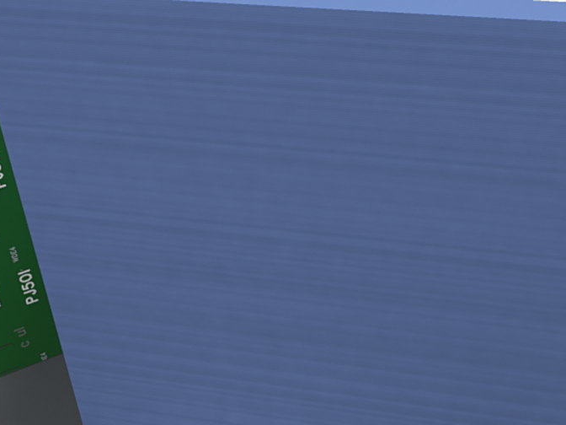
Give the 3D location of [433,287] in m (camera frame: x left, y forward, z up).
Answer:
(-0.039, 0.303, -0.020)

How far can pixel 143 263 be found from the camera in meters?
0.323

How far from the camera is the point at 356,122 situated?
0.901ft

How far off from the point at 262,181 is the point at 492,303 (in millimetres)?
68

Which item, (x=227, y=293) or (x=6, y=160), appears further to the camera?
(x=6, y=160)

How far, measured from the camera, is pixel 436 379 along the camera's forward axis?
325 millimetres

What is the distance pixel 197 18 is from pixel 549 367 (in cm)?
13.4

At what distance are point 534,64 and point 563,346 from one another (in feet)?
0.286

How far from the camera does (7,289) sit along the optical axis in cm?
45.4

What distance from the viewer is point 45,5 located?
274 millimetres

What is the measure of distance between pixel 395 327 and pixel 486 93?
0.081 metres

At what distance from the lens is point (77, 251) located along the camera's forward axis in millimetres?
327

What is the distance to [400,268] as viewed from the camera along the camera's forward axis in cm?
30.1

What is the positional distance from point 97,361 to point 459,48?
0.162 m

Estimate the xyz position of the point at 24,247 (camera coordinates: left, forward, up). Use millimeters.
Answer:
(100, 446, -14)

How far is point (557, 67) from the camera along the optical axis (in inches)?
9.95

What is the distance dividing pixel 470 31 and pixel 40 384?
28.5 centimetres

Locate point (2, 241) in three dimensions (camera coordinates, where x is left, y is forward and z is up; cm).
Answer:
(10.8, 43.9, -1.1)

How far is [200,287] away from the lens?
0.324 meters
